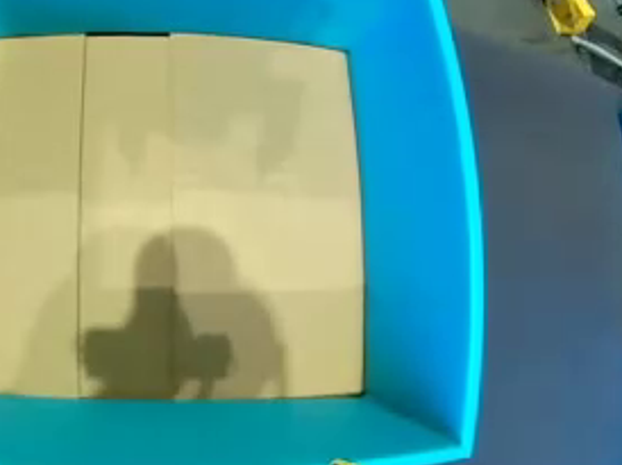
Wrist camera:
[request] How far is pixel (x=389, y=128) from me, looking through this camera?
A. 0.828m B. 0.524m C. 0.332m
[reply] C. 0.332m
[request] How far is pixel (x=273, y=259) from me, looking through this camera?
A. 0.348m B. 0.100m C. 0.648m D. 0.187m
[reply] A. 0.348m
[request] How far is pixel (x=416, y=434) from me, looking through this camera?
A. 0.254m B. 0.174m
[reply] A. 0.254m
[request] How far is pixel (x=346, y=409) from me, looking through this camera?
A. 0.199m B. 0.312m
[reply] B. 0.312m
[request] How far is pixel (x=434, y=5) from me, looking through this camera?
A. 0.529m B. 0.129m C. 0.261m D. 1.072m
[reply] C. 0.261m
